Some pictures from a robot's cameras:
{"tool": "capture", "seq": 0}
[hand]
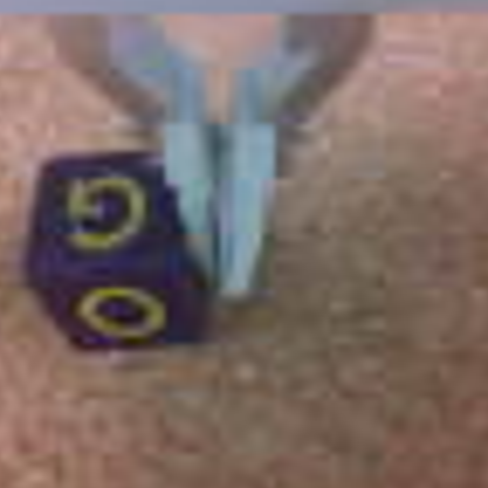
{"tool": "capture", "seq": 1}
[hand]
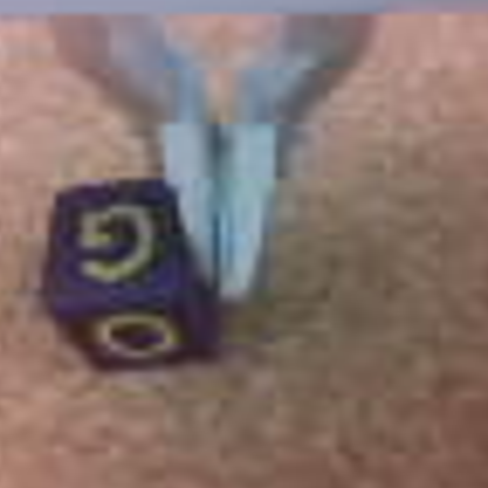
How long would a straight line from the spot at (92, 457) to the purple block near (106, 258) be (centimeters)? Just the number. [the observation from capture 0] 7.3
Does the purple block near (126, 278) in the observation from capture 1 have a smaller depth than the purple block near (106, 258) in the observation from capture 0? yes
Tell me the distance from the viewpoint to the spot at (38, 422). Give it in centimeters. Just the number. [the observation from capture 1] 18.4
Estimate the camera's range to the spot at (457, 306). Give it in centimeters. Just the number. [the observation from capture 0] 18.9
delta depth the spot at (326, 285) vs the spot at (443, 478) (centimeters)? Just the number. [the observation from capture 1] 3.0
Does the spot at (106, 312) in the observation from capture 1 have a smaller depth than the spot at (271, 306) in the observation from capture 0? yes
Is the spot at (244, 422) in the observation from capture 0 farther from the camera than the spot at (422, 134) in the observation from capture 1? no
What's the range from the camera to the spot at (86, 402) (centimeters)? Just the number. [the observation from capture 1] 18.6
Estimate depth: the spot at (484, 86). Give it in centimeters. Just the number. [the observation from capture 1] 23.6
